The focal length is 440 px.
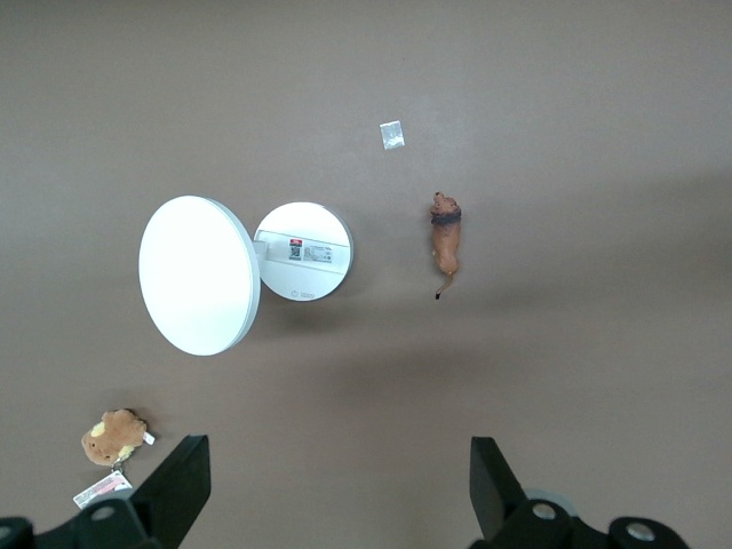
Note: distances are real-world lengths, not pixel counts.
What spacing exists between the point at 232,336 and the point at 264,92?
0.35m

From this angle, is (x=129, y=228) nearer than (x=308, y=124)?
No

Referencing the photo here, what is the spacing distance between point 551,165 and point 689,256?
0.20 metres

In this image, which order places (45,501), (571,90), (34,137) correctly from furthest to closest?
1. (45,501)
2. (34,137)
3. (571,90)

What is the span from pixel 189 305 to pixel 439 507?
459 mm

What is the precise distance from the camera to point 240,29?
521 mm

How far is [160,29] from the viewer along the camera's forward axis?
527 millimetres

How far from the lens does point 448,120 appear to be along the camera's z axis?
1.713 feet

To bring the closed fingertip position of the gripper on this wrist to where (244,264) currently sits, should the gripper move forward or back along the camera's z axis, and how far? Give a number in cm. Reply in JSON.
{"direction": "forward", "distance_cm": 13.7}

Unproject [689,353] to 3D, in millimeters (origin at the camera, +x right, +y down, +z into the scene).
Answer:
(396, 92, 545)

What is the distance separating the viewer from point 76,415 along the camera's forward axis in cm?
61.5

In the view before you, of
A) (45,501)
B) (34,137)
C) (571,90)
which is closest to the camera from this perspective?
(571,90)

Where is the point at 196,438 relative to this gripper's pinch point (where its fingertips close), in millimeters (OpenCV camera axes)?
(-47, -9, -18)

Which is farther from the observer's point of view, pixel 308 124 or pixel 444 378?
pixel 444 378

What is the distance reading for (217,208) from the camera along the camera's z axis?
305mm

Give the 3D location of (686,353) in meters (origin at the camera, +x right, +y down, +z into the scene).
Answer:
(0.394, 0.093, 0.545)

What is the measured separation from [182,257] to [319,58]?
0.32 meters

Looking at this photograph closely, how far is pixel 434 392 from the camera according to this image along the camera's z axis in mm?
575

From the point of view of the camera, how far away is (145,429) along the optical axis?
0.61 meters

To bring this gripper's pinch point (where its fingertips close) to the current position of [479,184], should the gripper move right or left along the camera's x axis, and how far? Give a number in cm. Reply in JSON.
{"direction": "right", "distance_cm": 14.3}

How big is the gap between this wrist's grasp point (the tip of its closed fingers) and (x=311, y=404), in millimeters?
442

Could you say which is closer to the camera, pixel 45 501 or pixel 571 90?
pixel 571 90

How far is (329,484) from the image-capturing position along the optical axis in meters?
0.60

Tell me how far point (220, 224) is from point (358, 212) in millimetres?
261

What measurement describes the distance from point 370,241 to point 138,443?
1.367ft

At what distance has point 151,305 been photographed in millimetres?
343

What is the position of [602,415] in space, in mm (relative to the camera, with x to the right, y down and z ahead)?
(298, 175, 564)
